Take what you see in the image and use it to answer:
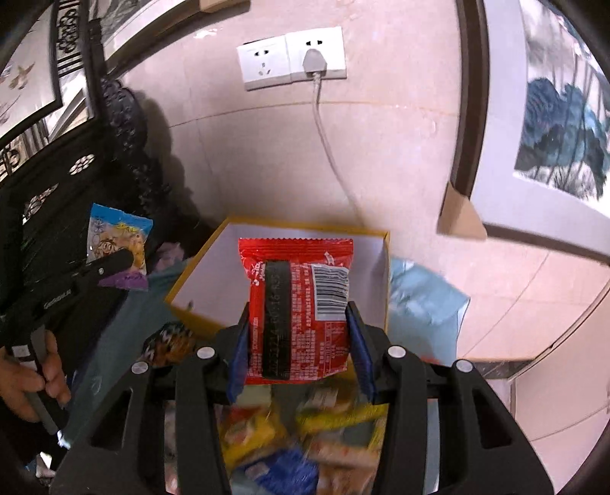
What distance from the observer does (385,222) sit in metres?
0.429

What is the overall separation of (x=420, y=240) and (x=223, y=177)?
43.1 centimetres

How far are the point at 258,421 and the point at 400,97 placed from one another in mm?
469

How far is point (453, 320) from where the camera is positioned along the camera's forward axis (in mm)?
360

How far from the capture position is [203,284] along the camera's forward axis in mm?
412

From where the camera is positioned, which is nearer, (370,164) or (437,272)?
(370,164)

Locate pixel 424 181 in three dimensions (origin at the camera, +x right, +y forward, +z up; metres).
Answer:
(0.206, 0.346, 0.113)

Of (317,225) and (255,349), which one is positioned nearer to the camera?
(255,349)

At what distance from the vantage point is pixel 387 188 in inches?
14.92

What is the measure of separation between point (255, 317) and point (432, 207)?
1.267 ft

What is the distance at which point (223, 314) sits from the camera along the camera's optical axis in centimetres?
42.3

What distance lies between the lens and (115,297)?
1.345 ft

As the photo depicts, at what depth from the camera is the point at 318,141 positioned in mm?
362

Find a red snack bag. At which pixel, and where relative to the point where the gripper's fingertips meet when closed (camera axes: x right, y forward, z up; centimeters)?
(301, 305), offset (-0.1, -2.5, 1.1)

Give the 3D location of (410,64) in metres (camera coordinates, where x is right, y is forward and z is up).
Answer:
(0.151, 0.227, 0.260)

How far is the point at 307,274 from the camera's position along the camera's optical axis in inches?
4.44

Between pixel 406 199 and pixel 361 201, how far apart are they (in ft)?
0.271

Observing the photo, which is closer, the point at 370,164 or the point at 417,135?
the point at 417,135
